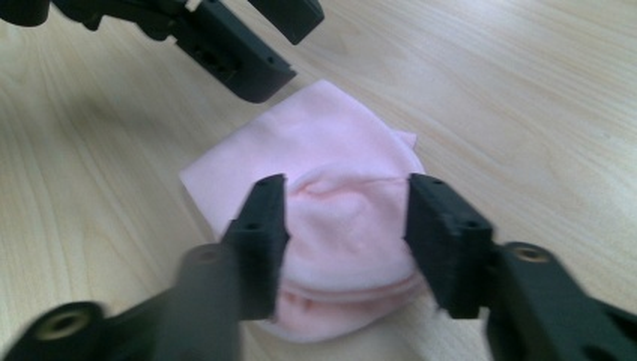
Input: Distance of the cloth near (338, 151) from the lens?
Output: 5 in.
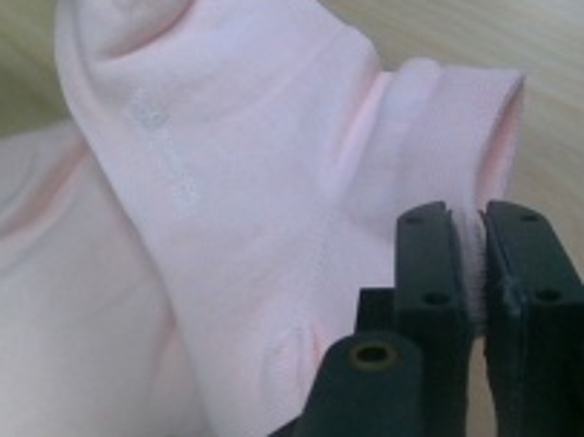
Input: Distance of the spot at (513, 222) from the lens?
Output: 4 in.
